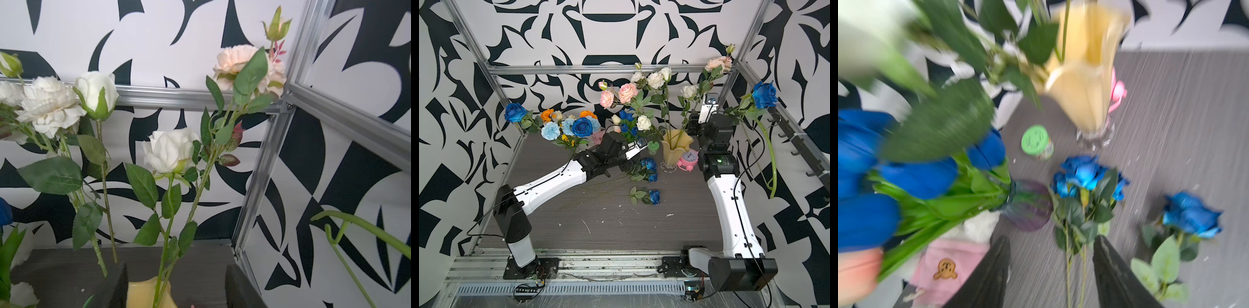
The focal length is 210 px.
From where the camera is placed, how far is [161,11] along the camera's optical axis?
0.354 meters

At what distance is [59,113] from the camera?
0.233m

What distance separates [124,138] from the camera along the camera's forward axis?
0.461 metres

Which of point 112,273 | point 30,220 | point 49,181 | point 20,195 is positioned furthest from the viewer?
point 30,220

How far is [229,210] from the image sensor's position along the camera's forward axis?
63.8 centimetres

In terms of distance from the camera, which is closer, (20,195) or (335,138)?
(335,138)

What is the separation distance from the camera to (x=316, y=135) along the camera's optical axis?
410mm

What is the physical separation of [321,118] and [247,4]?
0.222m

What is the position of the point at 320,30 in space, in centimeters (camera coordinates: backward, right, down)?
(-39.2, 19.9, -20.4)

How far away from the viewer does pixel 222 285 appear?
55.0 centimetres

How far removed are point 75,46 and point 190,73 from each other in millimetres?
209

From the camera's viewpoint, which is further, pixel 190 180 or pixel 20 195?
pixel 20 195

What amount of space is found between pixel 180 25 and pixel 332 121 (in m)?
0.291

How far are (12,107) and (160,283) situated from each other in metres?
0.293

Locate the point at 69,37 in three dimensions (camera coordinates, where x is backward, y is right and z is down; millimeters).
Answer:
(-342, -234, -186)

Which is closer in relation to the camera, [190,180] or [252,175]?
[190,180]

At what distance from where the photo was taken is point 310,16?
38.7 cm

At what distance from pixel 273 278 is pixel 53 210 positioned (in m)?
0.576

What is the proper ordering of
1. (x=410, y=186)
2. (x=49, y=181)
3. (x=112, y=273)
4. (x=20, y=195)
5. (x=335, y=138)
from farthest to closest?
1. (x=20, y=195)
2. (x=335, y=138)
3. (x=410, y=186)
4. (x=49, y=181)
5. (x=112, y=273)

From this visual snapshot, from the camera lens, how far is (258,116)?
50.3 centimetres

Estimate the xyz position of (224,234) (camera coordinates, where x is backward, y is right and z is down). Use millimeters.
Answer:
(-687, 56, 240)

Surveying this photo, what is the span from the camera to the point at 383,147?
0.276 metres

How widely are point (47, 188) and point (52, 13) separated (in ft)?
0.898
